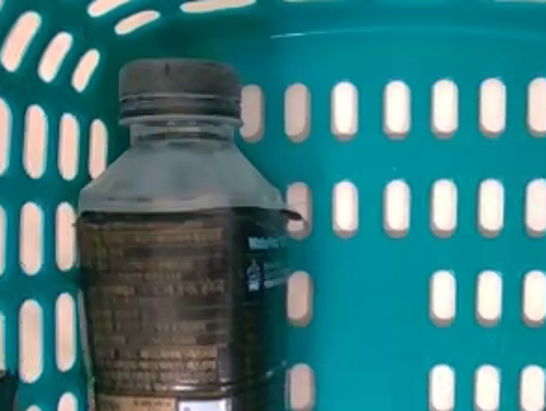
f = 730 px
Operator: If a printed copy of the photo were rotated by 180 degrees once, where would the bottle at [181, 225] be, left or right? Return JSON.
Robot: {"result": "right"}
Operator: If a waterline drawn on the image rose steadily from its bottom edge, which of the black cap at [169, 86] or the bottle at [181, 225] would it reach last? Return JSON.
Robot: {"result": "the black cap"}
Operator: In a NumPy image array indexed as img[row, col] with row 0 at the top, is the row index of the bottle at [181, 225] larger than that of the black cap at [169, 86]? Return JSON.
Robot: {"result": "yes"}
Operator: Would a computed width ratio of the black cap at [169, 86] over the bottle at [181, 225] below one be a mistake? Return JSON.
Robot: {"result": "no"}
